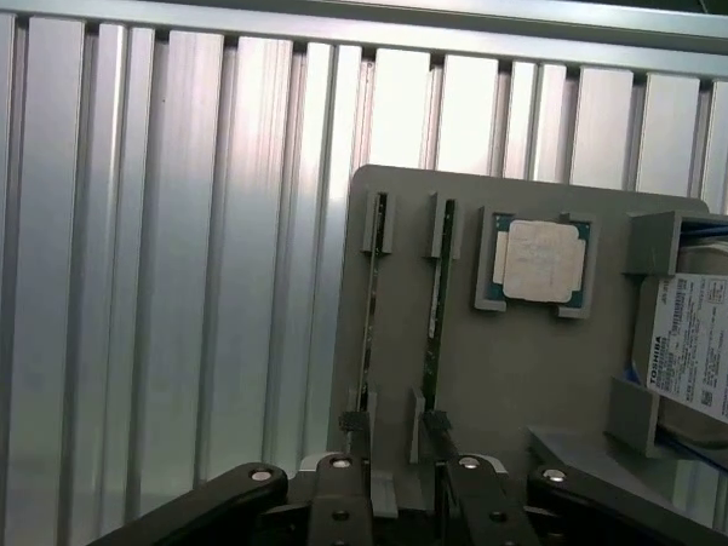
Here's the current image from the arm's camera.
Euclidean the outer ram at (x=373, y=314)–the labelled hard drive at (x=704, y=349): 0.159 metres
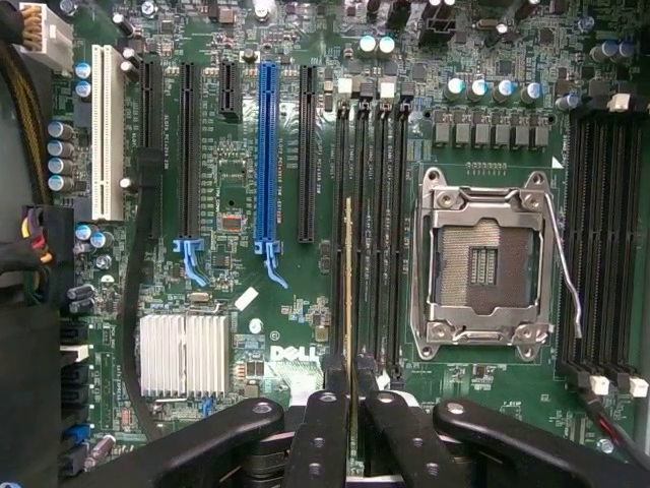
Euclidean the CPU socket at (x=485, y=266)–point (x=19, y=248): 0.216 metres
